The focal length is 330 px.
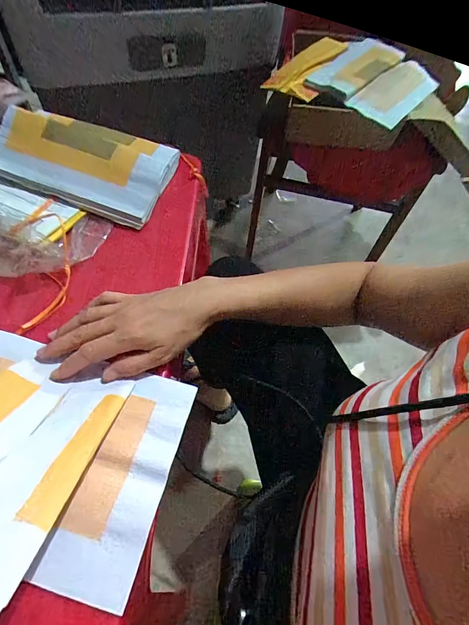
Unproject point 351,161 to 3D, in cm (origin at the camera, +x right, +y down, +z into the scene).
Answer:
(22.8, -29.3, 64.7)

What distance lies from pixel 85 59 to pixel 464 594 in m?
0.855

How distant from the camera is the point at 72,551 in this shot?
0.256 metres

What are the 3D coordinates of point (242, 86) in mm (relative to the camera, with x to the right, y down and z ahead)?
(12, -363, 534)

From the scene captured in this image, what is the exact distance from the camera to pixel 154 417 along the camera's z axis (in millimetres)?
316

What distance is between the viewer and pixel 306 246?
3.712 feet

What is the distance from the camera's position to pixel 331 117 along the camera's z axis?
60.1cm

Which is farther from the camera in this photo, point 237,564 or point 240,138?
point 240,138

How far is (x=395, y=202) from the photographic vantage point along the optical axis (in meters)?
0.818

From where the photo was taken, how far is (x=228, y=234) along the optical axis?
45.52 inches

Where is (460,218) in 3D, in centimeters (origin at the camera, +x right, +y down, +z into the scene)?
(85.0, -35.5, 125.6)

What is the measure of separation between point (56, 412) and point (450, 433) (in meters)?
0.303

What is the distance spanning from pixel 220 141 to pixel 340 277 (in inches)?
22.14

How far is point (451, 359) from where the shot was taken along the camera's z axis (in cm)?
23.0

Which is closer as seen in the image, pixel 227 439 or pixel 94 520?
pixel 94 520

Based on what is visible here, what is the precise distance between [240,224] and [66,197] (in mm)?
809

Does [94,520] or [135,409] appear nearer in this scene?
[94,520]

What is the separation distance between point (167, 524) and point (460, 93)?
1205 mm

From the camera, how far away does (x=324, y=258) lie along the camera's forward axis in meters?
1.128

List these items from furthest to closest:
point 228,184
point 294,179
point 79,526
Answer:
point 228,184, point 294,179, point 79,526

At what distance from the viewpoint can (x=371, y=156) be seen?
2.124 ft

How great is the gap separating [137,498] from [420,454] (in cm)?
21.8

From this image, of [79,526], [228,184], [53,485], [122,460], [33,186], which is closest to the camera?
[53,485]
